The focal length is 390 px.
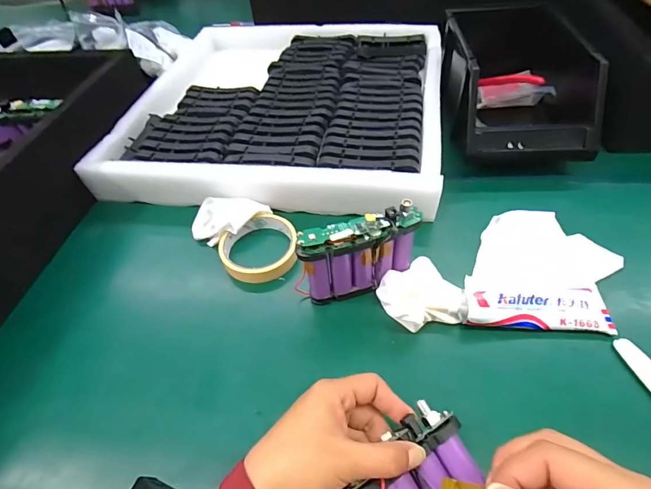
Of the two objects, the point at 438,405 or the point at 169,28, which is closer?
the point at 438,405

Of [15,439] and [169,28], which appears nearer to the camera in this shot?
[15,439]

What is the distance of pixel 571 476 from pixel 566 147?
0.406 m

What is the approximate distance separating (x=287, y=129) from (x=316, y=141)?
0.172 feet

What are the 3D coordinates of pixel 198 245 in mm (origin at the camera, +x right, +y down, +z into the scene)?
(-154, 1, 473)

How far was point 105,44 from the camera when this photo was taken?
2.306ft

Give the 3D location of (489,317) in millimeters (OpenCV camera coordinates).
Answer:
(148, 66, 356)

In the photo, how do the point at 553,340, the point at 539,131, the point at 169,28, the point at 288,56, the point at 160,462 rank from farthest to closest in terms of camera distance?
1. the point at 169,28
2. the point at 288,56
3. the point at 539,131
4. the point at 553,340
5. the point at 160,462

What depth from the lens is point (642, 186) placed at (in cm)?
47.9

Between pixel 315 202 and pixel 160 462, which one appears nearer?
pixel 160 462

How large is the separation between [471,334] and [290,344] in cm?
17.3

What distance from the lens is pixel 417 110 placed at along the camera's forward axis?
21.30 inches

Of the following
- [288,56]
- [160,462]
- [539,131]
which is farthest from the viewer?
[288,56]

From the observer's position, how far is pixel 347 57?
66.1 cm

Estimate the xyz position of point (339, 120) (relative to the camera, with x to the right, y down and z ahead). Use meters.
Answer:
(0.019, -0.172, 0.544)

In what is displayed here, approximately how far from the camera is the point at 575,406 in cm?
32.0

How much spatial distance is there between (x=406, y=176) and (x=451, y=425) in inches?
10.54

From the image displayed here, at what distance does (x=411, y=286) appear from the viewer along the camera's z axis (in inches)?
15.07

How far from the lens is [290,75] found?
2.101 feet

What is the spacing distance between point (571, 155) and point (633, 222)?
0.344 feet

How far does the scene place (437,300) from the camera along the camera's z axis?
375 millimetres

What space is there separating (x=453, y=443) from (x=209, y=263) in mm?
304

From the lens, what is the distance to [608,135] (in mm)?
530
